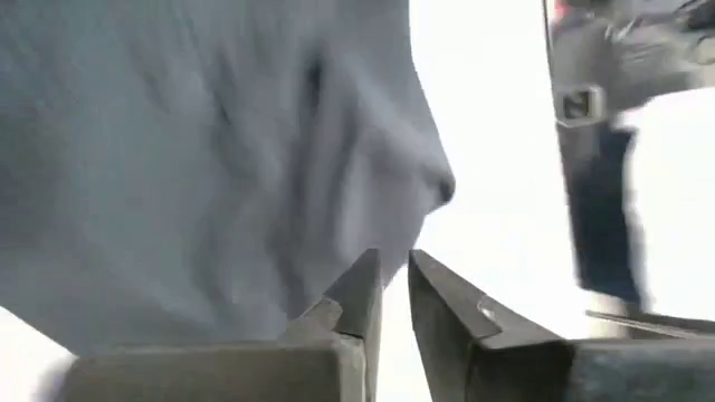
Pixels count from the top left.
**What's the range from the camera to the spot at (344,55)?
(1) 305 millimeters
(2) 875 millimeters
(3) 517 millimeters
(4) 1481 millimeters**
1

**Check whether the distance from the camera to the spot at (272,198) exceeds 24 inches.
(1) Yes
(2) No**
2

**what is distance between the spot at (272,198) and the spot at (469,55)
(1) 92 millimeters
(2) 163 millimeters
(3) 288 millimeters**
3

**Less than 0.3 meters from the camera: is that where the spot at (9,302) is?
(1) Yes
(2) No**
1

